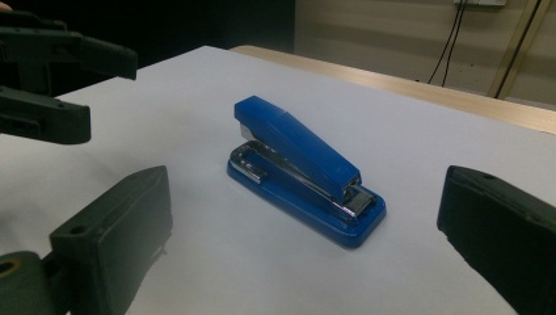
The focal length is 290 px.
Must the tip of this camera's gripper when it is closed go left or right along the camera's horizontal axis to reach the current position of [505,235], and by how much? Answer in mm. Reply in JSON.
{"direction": "right", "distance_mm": 45}

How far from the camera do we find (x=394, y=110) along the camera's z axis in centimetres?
32.2

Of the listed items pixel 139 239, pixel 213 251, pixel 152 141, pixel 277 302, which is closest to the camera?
pixel 139 239

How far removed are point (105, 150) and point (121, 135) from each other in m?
0.028

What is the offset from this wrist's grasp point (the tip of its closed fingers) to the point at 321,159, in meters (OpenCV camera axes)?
(0.022, -0.005, 0.084)

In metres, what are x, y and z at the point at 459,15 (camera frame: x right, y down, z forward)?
(0.720, -0.561, 1.118)

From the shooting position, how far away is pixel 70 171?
273mm

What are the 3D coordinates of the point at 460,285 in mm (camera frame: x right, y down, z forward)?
(106, 74, 163)

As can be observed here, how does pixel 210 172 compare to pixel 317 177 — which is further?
pixel 210 172

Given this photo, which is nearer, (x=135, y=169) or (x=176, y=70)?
(x=135, y=169)

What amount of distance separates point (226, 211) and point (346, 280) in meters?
0.100

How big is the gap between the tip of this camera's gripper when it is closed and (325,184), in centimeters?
8.5

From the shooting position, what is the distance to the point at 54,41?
0.199m

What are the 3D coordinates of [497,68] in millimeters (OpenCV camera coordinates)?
(903, -361, 1159)

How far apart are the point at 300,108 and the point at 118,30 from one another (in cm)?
64.5

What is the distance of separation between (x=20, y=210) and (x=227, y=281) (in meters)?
0.195

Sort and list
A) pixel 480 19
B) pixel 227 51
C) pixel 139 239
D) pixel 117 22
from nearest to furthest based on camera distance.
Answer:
pixel 139 239, pixel 227 51, pixel 117 22, pixel 480 19

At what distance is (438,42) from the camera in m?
1.204

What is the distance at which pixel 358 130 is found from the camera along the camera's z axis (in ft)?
0.971

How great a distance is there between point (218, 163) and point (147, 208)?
0.633ft

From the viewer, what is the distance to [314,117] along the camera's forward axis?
32.3cm

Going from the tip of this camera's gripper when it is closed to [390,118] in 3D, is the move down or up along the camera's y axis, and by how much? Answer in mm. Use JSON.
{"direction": "up", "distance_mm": 48}

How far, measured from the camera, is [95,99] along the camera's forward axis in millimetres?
403

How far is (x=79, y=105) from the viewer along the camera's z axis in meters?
0.145

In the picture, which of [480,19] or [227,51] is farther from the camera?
[480,19]

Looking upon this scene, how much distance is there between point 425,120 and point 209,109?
249 millimetres

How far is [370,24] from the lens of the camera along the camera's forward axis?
1326 mm
